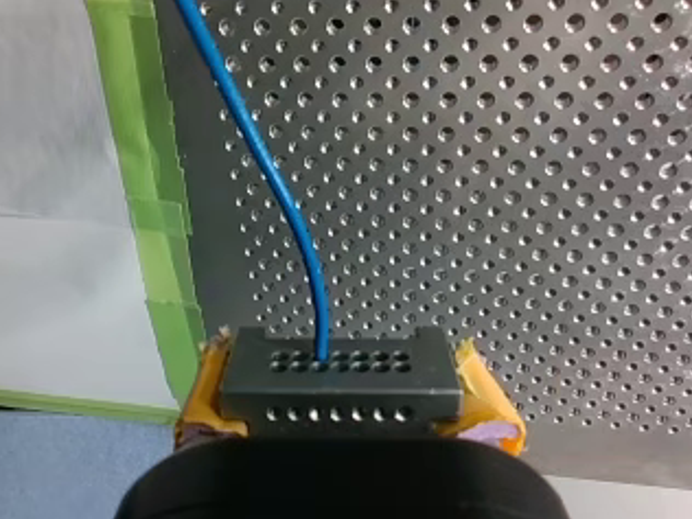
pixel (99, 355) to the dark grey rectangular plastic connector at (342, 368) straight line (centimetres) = 48.3
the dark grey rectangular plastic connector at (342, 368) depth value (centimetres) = 11.8
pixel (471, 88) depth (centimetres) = 36.0
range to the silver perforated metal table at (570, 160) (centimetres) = 37.5
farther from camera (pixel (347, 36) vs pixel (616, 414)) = pixel (616, 414)
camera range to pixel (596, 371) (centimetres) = 46.3
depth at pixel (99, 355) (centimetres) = 55.0
